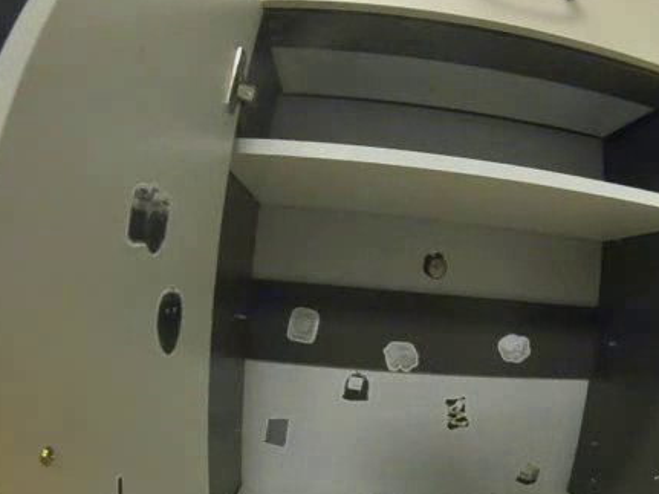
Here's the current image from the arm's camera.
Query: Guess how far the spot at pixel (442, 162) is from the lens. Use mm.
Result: Around 380 millimetres.
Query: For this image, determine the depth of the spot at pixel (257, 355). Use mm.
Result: Around 627 millimetres.
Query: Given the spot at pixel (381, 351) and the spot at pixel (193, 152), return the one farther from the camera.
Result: The spot at pixel (381, 351).
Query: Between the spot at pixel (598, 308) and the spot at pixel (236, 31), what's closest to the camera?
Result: The spot at pixel (236, 31).
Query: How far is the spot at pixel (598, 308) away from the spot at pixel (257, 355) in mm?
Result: Around 490 millimetres.
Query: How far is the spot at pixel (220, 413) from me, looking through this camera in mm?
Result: Around 493 millimetres.
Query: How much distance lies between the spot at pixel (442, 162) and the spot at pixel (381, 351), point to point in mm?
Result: Around 341 millimetres.
